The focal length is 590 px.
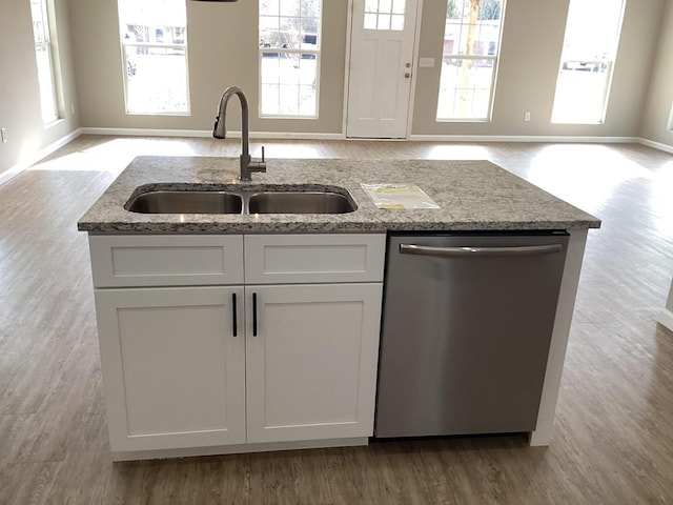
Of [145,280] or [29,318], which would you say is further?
[29,318]

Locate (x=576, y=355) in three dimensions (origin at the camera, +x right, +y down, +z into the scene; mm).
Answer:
(1151, 491, 2832)

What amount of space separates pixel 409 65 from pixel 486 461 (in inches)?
270

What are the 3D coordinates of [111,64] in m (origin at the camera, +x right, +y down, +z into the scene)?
(-2.88, -2.41, 7.59)

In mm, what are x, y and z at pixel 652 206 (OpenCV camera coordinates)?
(2941, -426, 5504)

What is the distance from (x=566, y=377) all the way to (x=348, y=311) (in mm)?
1300

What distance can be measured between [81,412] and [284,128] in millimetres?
6341

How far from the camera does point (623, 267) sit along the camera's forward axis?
13.0 ft

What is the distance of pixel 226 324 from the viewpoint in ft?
6.00

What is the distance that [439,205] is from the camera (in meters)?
1.96

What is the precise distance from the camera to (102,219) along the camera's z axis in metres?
1.67

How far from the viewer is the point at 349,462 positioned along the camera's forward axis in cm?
204

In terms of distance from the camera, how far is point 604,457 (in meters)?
2.13

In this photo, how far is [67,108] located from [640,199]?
661cm

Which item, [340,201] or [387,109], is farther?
[387,109]

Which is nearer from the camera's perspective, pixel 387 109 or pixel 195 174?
pixel 195 174

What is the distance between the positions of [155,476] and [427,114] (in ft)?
23.7

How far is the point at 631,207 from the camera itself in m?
5.41

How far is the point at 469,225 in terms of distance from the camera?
1.81m

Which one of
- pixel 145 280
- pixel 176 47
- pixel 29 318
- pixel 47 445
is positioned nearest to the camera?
pixel 145 280

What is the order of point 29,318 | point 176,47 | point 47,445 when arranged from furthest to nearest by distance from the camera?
point 176,47 > point 29,318 > point 47,445

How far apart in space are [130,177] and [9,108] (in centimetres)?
431

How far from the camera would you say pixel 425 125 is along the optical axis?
8422mm
